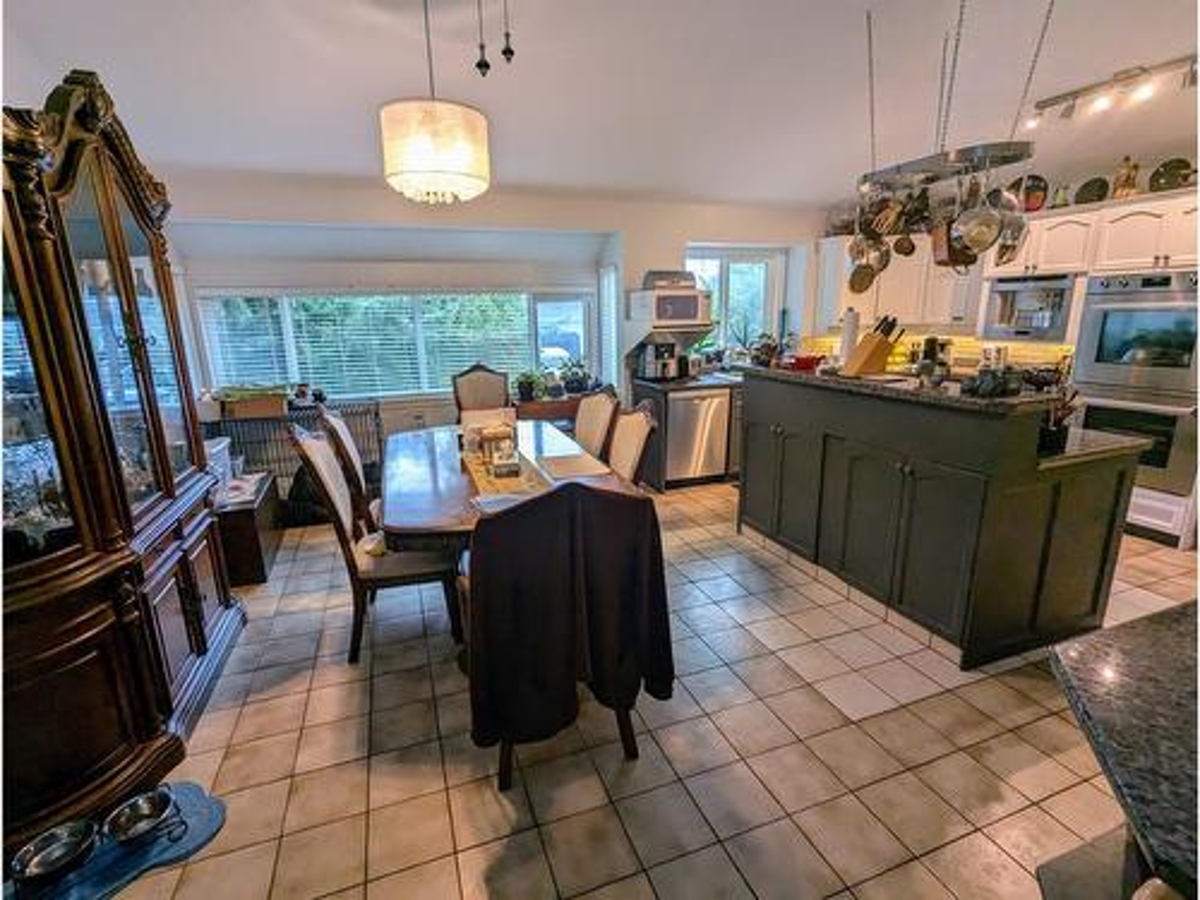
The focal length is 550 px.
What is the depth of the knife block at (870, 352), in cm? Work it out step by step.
Edges: (874, 333), (859, 378)
Actual size ≈ 23.8 cm
Apparent size = √((874 − 859)² + (378 − 333)²) = 47 px
Depth = focal length × actual size ÷ apparent size = 550 × 23.8 ÷ 47 = 278.5 cm
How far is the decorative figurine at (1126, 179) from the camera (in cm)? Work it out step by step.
Edges: (1129, 156), (1123, 198)
Actual size ≈ 27.4 cm
Apparent size = √((1129 − 1123)² + (198 − 156)²) = 42 px
Depth = focal length × actual size ÷ apparent size = 550 × 27.4 ÷ 42 = 358.8 cm
